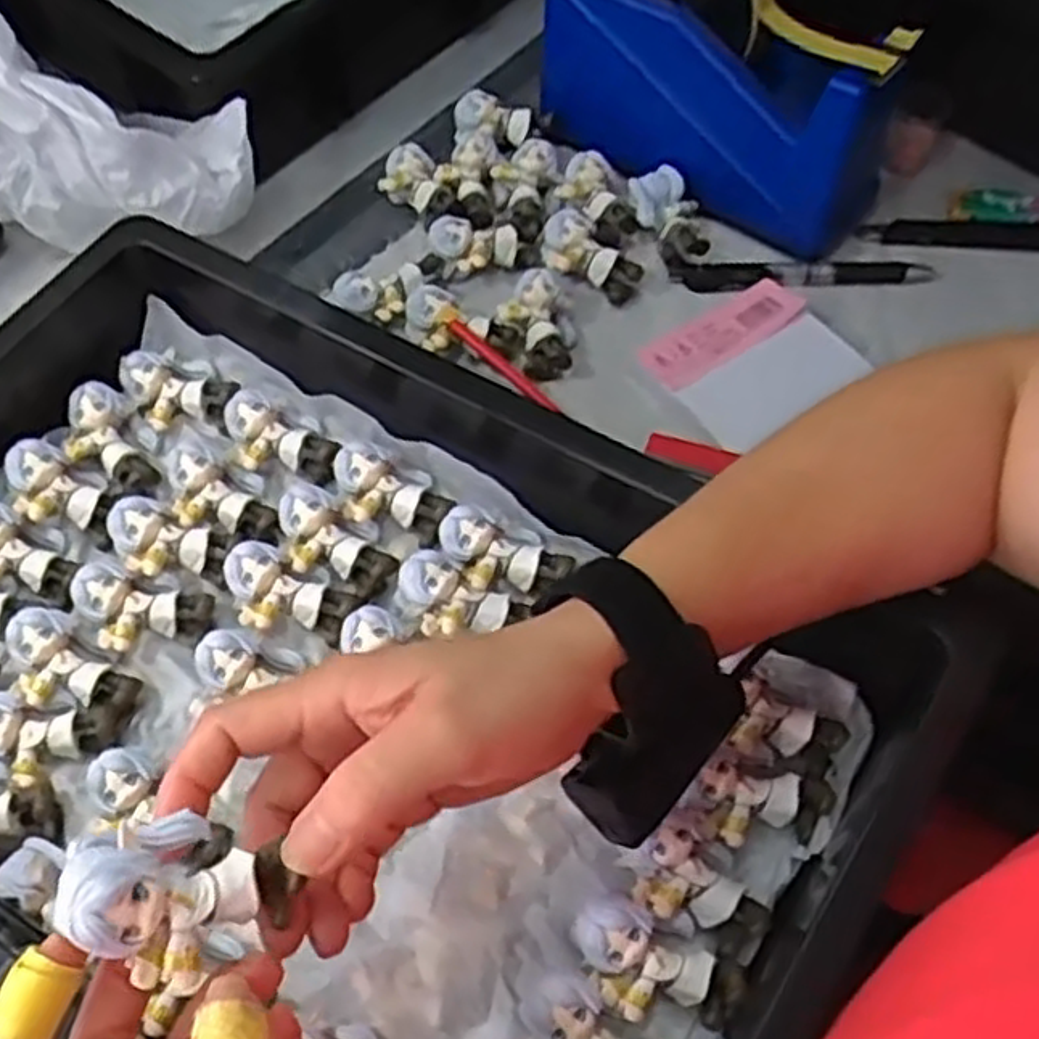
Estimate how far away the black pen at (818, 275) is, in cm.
53.9
